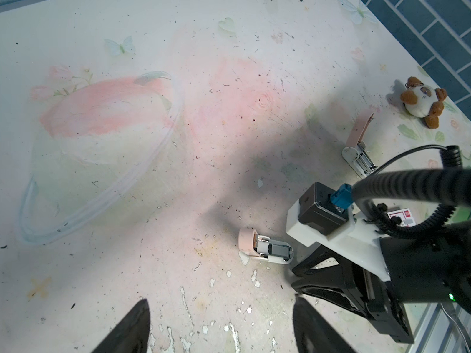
the stapler at x=263, y=249 depth along approach from the fingertips (millimetres):
128
lateral correction for the stapler at x=263, y=249:
right
